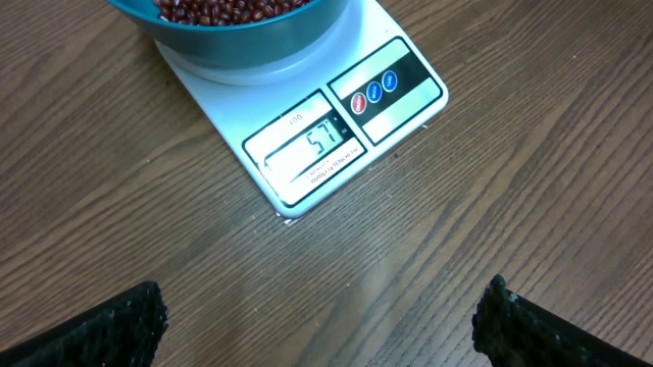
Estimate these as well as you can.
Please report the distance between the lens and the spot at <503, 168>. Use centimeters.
24.6
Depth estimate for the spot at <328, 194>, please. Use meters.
0.224
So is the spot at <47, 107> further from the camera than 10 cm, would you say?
Yes
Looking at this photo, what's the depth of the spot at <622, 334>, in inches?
8.8
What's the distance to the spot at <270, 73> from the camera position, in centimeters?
21.8
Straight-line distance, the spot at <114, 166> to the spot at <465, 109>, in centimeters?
26.4
